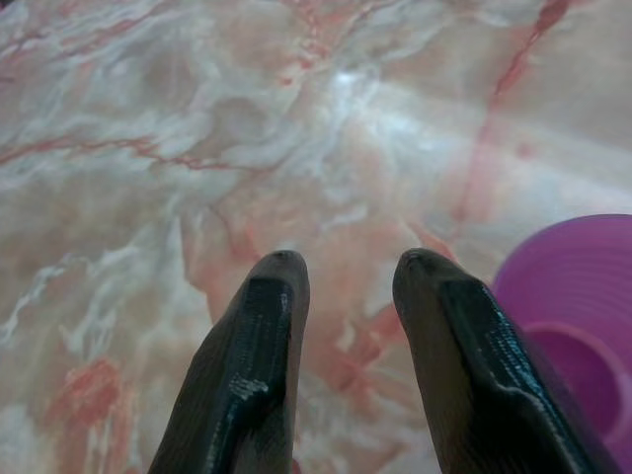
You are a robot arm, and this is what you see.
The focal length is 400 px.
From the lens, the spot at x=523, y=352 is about 6.1 centimeters away.
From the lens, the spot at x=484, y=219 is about 22.6 centimeters away.
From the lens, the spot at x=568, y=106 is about 24.8 centimeters away.
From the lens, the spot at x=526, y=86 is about 26.5 centimeters away.
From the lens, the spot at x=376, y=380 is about 19.8 centimeters away.
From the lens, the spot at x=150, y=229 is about 29.5 centimeters away.
